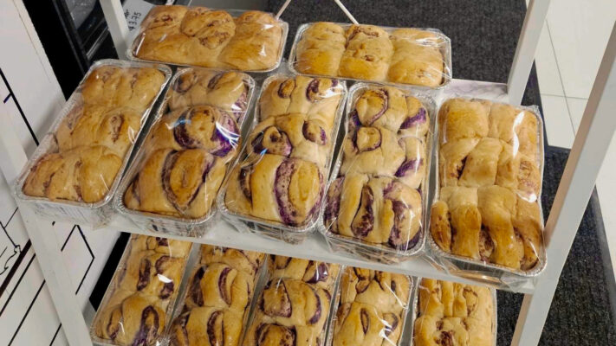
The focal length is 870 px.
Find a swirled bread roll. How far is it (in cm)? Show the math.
Location: (275, 189)
Edge pixels: (226, 189), (322, 190)
Size in the image = √((322 − 226)² + (190 − 189)²) = 96 px
Physical size ≈ 10.1 cm
Distance from the camera = focal length × physical size / size in the image = 870 × 10.1 / 96 = 91.5 cm
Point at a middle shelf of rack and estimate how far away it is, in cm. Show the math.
Location: (305, 250)
Edge pixels: (97, 229), (534, 288)
Size in the image = √((534 − 97)² + (288 − 229)²) = 441 px
Physical size ≈ 46.5 cm
Distance from the camera = focal length × physical size / size in the image = 870 × 46.5 / 441 = 91.7 cm
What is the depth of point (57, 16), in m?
1.078
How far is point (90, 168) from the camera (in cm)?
93.5
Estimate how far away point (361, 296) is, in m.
1.086
